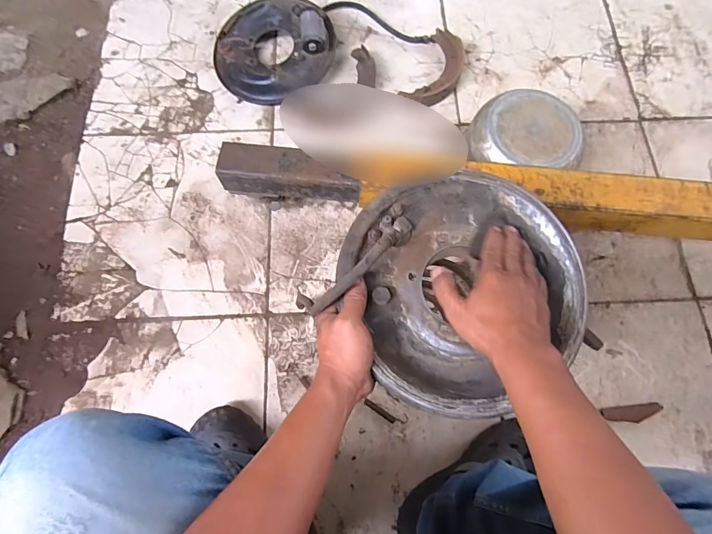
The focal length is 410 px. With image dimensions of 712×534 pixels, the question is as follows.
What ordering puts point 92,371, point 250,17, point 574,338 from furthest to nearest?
1. point 250,17
2. point 92,371
3. point 574,338

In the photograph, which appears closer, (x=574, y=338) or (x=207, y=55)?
(x=574, y=338)

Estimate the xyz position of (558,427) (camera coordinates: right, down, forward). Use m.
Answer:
(0.152, 0.121, 0.305)

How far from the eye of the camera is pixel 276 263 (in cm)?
77.7

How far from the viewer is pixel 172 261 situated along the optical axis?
779 mm

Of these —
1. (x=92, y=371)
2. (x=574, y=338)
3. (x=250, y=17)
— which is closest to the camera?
(x=574, y=338)

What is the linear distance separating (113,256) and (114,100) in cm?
36.9

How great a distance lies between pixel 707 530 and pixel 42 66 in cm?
128.4

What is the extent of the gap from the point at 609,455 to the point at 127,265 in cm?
79.9

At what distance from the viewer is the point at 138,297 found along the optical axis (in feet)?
2.49

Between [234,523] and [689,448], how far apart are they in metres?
0.76

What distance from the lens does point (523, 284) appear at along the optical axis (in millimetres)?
394

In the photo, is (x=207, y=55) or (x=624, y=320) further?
(x=207, y=55)

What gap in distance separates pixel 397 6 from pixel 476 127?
44.3 centimetres

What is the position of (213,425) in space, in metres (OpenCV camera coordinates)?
(-0.220, 0.244, 0.628)

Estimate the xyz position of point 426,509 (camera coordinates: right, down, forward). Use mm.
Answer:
(98, 338, 567)

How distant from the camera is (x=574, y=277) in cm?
45.3

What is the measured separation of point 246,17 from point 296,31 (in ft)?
0.39

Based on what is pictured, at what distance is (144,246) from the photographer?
31.04 inches

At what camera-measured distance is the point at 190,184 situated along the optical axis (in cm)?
83.4

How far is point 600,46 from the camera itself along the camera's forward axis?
0.94 m

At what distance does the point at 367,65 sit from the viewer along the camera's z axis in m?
0.89

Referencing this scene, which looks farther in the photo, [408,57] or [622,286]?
[408,57]
